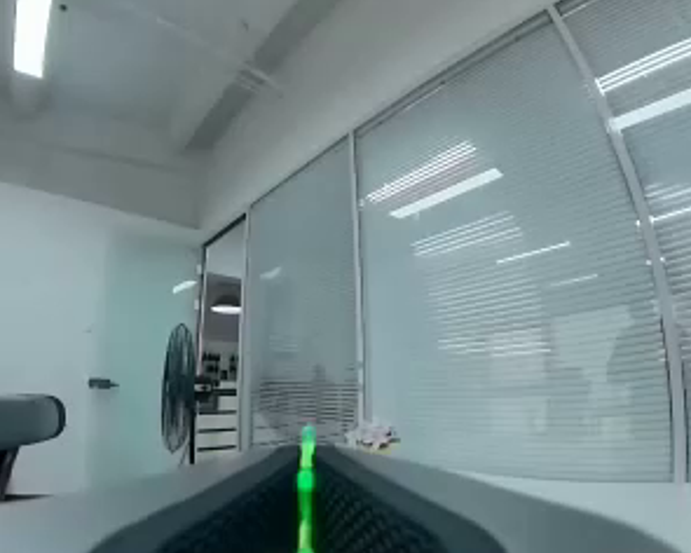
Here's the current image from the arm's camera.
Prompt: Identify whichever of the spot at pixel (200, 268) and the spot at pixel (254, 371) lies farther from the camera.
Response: the spot at pixel (200, 268)

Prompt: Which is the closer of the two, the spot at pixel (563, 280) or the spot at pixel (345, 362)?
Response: the spot at pixel (563, 280)

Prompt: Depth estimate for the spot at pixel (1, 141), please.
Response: 6.8 feet

